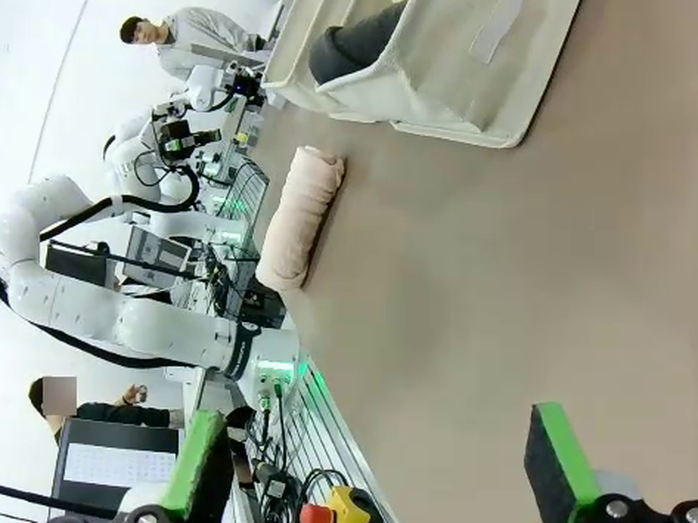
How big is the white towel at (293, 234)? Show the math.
Real size: about 20.9 cm
Edges: (274, 288), (323, 153)
Size in pixels = sqrt((323 - 274)^2 + (288 - 153)^2) = 144 px
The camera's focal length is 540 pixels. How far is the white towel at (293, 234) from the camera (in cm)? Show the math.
Depth = focal length * real size / size in pixels = 540 * 20.9 / 144 = 78.4 cm
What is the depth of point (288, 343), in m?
1.219
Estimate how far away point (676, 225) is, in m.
0.272
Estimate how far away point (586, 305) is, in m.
0.320
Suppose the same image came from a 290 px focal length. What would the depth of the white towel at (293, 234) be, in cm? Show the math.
Depth = focal length * real size / size in pixels = 290 * 20.9 / 144 = 42.1 cm
